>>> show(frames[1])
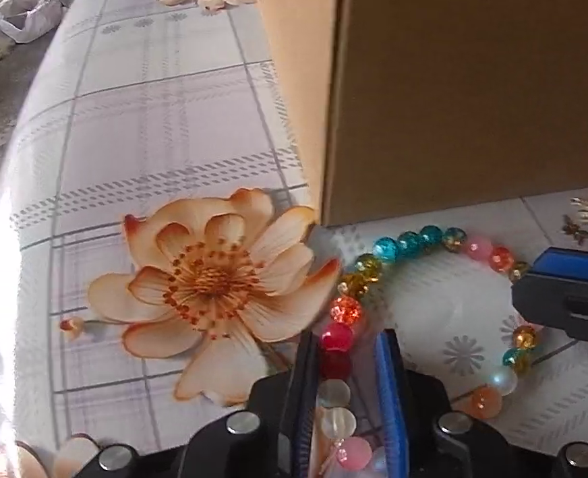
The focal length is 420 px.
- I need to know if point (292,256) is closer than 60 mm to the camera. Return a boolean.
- false
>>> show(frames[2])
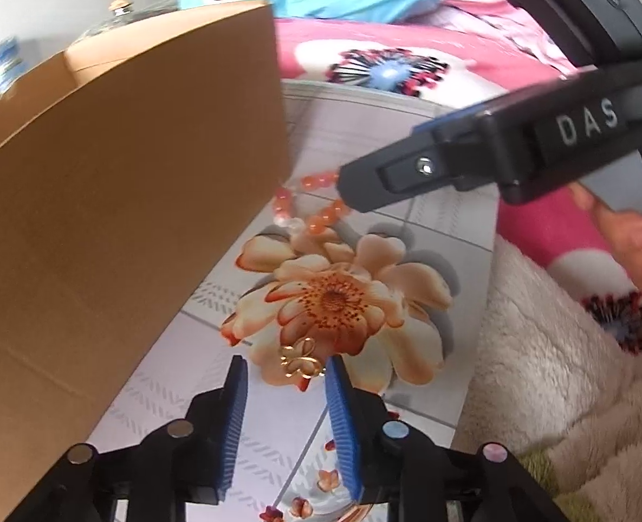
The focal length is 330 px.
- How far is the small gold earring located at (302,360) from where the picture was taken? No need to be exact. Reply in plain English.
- The z-distance from the camera to the small gold earring located at (302,360) is 134 mm.
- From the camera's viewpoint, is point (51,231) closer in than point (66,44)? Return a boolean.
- true
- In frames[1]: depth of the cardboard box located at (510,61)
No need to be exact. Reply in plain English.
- The camera is separated from the cardboard box located at (510,61) by 101 mm.
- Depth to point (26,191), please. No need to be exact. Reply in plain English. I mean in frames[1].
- The scene depth at point (26,191) is 168 mm.
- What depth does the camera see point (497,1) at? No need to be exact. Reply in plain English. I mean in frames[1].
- The z-distance from the camera to point (497,1) is 84 mm.
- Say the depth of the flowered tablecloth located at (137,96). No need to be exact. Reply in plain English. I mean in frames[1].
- The range from the camera to the flowered tablecloth located at (137,96) is 205 mm.
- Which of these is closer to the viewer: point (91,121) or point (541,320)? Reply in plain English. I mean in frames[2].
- Comparing how far point (91,121) and point (541,320) are from the camera, the nearer is point (91,121).
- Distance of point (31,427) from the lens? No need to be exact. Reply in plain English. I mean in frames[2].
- The camera sees point (31,427) at a depth of 74 mm.
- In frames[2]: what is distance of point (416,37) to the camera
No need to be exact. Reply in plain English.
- From where the picture was taken, point (416,37) is about 401 mm away.
